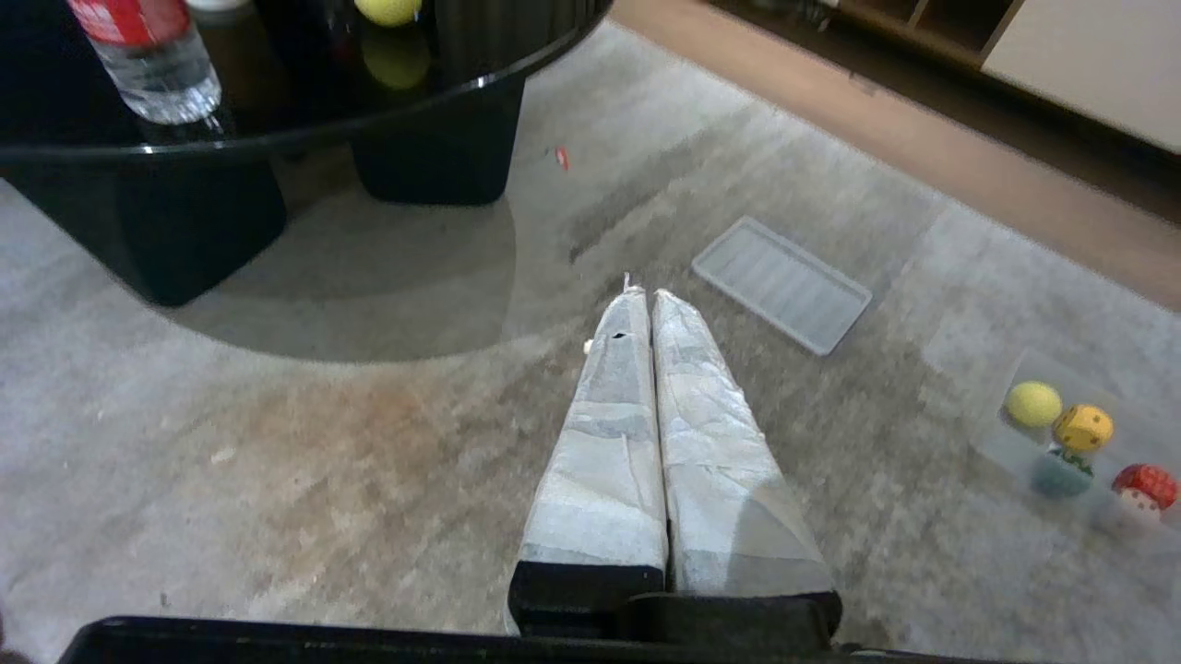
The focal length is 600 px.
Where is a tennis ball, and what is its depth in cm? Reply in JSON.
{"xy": [1035, 402], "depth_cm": 86.7}
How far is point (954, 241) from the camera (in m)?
1.151
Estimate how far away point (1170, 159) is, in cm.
137.8
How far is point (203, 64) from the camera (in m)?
0.444
